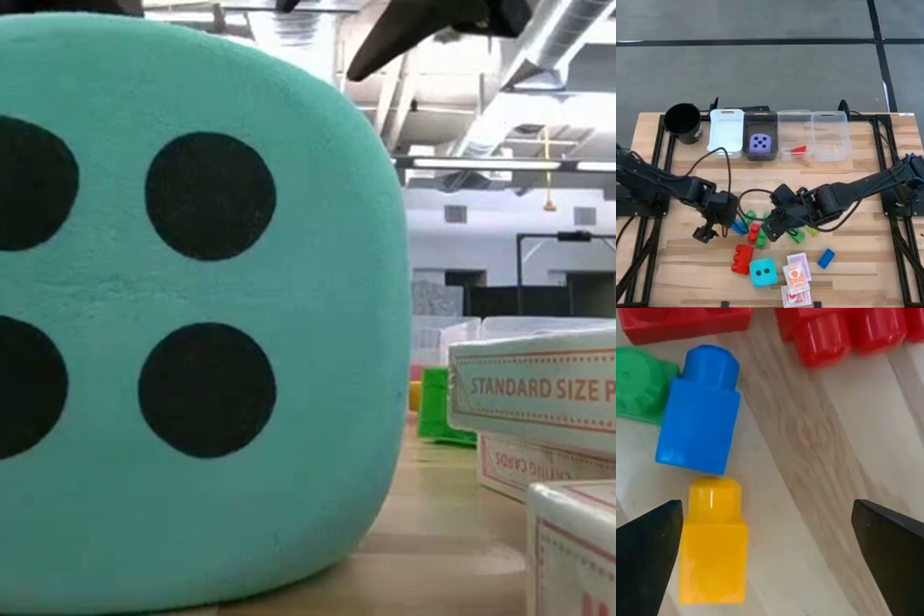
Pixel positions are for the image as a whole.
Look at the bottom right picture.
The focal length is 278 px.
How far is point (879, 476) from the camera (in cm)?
16.9
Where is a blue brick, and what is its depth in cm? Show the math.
Pixel: (699, 410)
Edges: (688, 468), (716, 346)
Span in pixels = √((716 - 688)² + (468 - 346)²) = 125 px
True span ≈ 5.7 cm
Depth = focal length · true span / span in pixels = 278 · 5.7 / 125 = 12.7 cm
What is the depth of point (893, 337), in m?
0.134
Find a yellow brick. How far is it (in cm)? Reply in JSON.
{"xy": [713, 539], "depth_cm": 12.5}
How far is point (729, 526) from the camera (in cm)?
12.5
